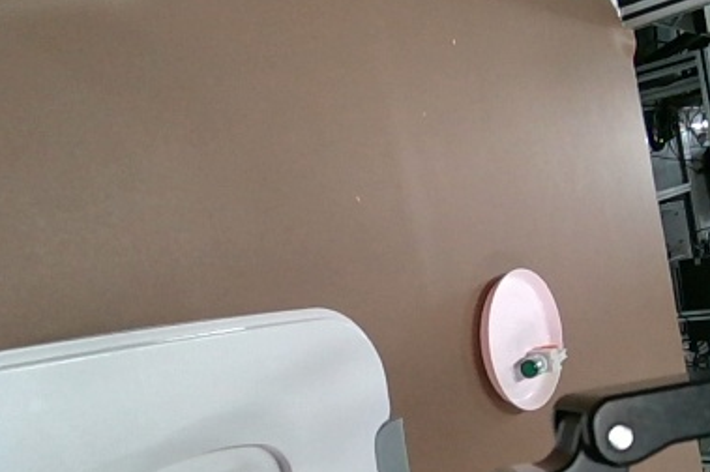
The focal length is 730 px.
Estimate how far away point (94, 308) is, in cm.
51.1
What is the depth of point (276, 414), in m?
0.44
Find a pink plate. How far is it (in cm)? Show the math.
Position in the image: (519, 323)
Opposite edges: (522, 270), (522, 409)
Size in pixels = 409 − 270 = 139 px
Physical size ≈ 18.1 cm
Depth = focal length × physical size / size in pixels = 730 × 18.1 / 139 = 95.1 cm
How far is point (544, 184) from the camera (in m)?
1.06
